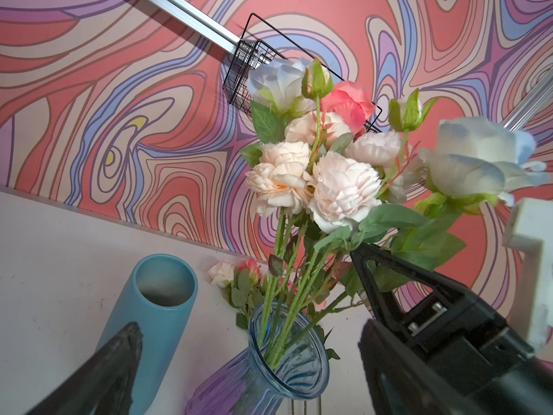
- Scanning this photo from bottom to top, which do you reach first, the teal ceramic cylinder seen at (166, 283) or the vase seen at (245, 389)?
- the vase
- Would a student be correct in claiming the camera is closer to the teal ceramic cylinder seen at (166, 283) than to the white flower seen at (344, 200)?
- no
- If the arm carries something sideways from the vase to the white flower seen at (344, 200), which direction does it move across the picture, right or left?
- right
- If the vase is nudged a bit to the right in the camera view, does the horizontal gap between it and the white flower seen at (344, 200) shrink?
- yes
- If pixel rows were numbered from the bottom of the photo upward, which of the white flower seen at (344, 200) or the vase would sit on a higher-numbered row?
- the white flower
- Suppose one were moved onto the camera's line of sight to the other, both keeping their distances. Which of the white flower seen at (344, 200) or the teal ceramic cylinder seen at (166, 283) would be blocked?
- the teal ceramic cylinder
